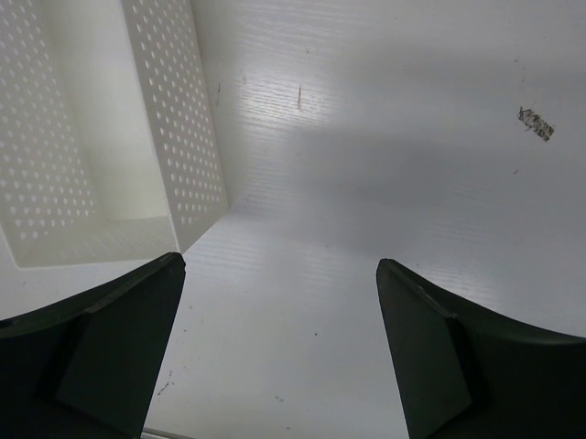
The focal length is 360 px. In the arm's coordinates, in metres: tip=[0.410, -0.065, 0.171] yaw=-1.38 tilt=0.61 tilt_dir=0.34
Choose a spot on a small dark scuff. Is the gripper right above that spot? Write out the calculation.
Small dark scuff: pixel (534, 121)
Where the gripper would land: (306, 191)
Error right in the image ≈ 0.166 m
Error up in the image ≈ 0.059 m
Image right, in the arm's axes = (cos(yaw), sin(yaw)) = (cos(-1.38), sin(-1.38)) = (0.190, -0.982)
Image up, in the arm's axes = (-sin(yaw), cos(yaw)) = (0.982, 0.190)
Move = error right × image right + error up × image up = 0.166 × (0.190, -0.982) + 0.059 × (0.982, 0.190) = (0.089, -0.152) m
New position = tip + move = (0.410, -0.065) + (0.089, -0.152) = (0.499, -0.217) m
Distance to move = √(0.089² + (-0.152)²) = 0.176 m
Lined up (within 0.02 m)? 0.176 ≥ 0.02, so no
